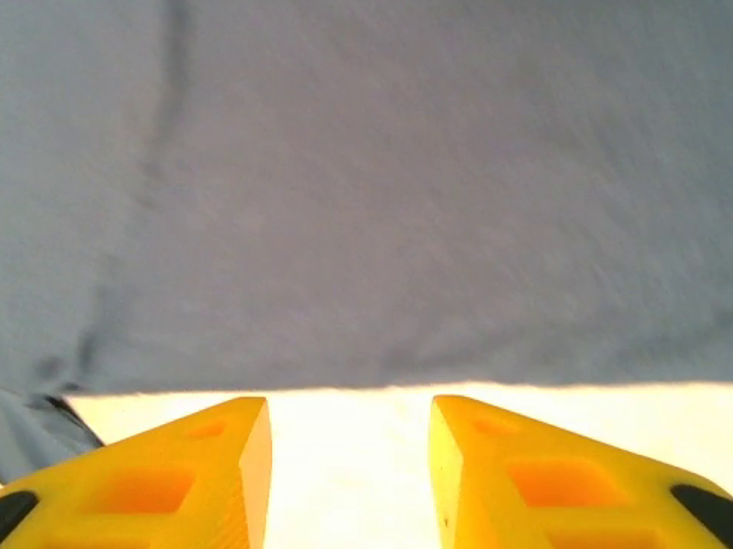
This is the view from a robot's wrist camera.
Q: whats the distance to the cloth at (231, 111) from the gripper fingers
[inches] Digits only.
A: 5.1
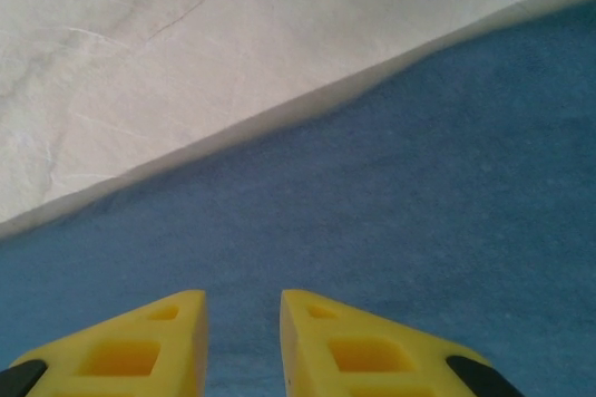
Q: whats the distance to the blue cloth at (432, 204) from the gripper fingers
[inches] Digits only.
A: 3.3
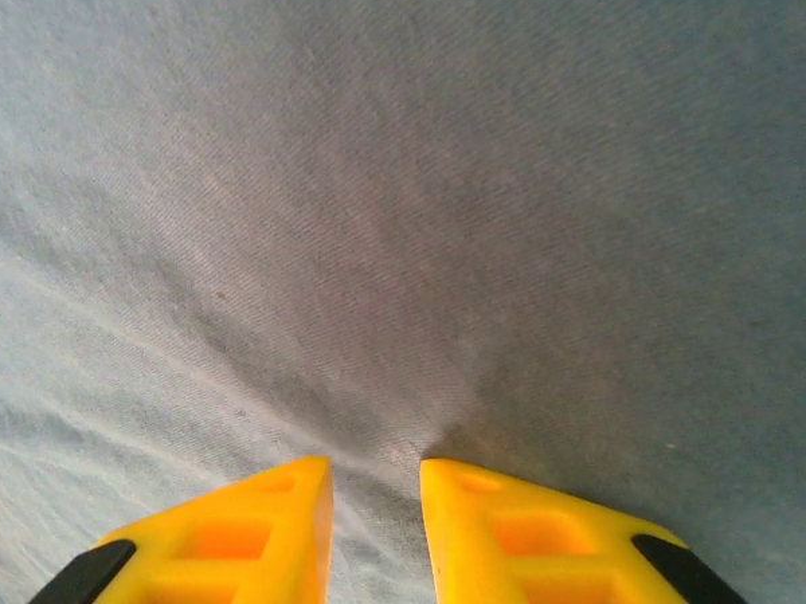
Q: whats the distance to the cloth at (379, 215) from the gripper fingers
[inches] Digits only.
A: 2.0
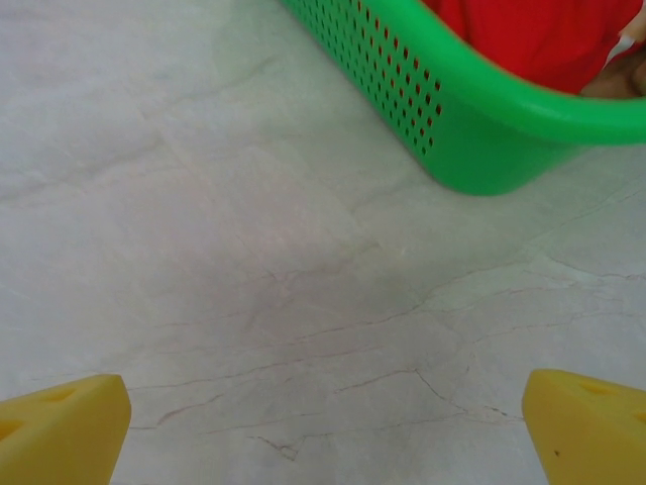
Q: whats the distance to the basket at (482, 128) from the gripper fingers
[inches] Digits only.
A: 5.0
